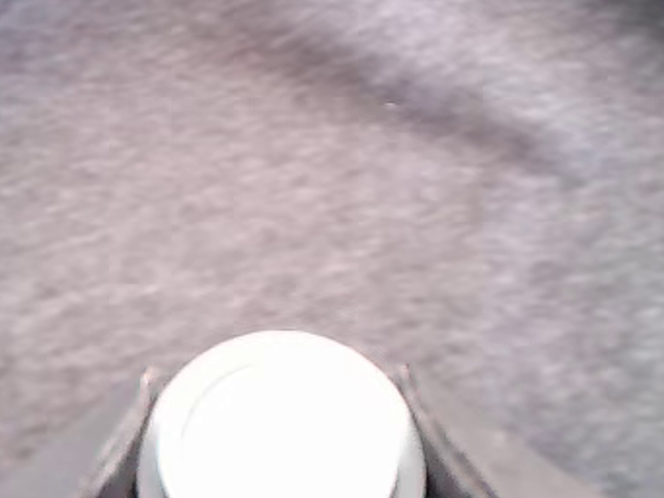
> Give a pixel on a capsule, and its distance along the optical axis in cm.
(283, 471), 10 cm
> Estimate depth: point (411, 483). [cm] Round it.
11
